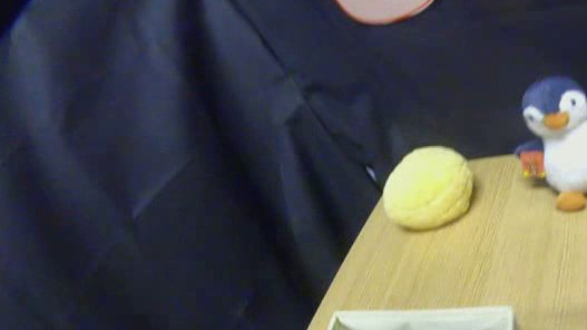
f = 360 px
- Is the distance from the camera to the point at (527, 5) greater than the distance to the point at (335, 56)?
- No
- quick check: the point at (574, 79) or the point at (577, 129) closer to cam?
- The point at (577, 129)
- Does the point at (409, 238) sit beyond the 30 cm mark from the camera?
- Yes
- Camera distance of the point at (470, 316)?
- 23.3 cm
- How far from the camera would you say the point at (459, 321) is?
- 24.0 cm
